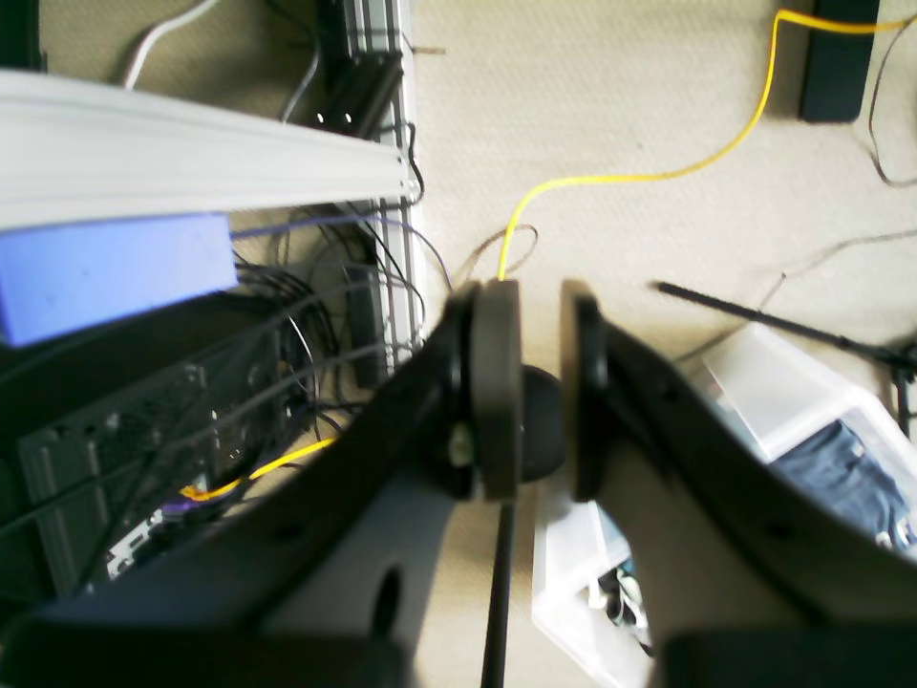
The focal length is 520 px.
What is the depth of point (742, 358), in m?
0.796
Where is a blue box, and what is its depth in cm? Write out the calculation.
Pixel: (76, 272)
Endpoints: (69, 224), (83, 328)
Apparent size = √((83 − 69)² + (328 − 224)²) = 105 px
Real size ≈ 4.0 cm
Depth = focal length × real size / apparent size = 520 × 4.0 / 105 = 19.8 cm
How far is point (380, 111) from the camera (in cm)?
64.0
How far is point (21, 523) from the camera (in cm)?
42.3
